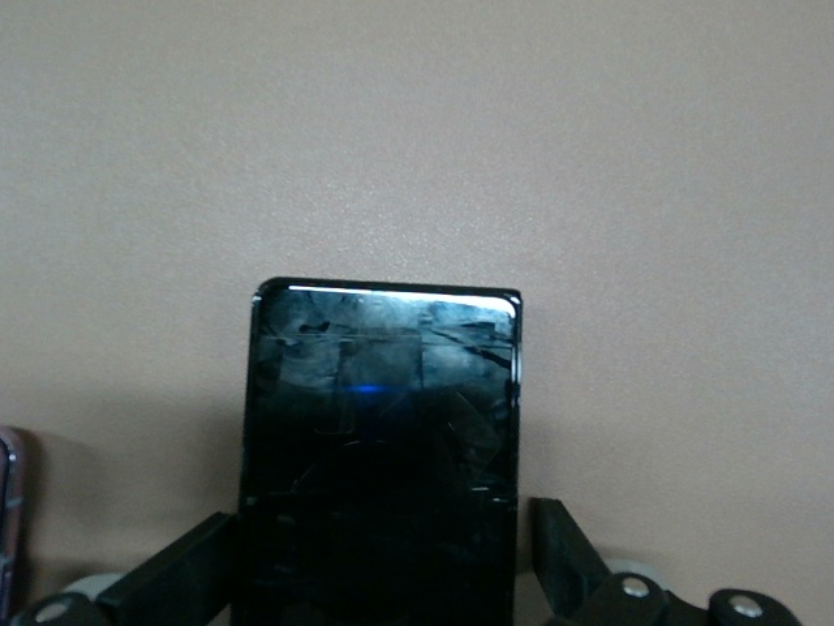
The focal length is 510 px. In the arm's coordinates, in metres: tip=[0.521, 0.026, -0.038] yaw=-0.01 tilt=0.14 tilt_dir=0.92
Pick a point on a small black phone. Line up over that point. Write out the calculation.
Small black phone: at (381, 475)
Where the gripper would land: (389, 509)
Gap right in the image ~ -0.002 m
Gap up in the image ~ 0.026 m
Image right, in the arm's axes = (cos(yaw), sin(yaw)) = (cos(-0.01), sin(-0.01)) = (1.000, -0.010)
Image up, in the arm's axes = (-sin(yaw), cos(yaw)) = (0.010, 1.000)
Move = gap right * image right + gap up * image up = -0.002 * (1.000, -0.010) + 0.026 * (0.010, 1.000) = (-0.002, 0.026) m
New position = tip + move = (0.521, 0.026) + (-0.002, 0.026) = (0.519, 0.052) m
Length of the move = sqrt((-0.002)**2 + 0.026**2) = 0.026 m
Lined up before moving (within 0.02 m)? 0.026 >= 0.02, so no
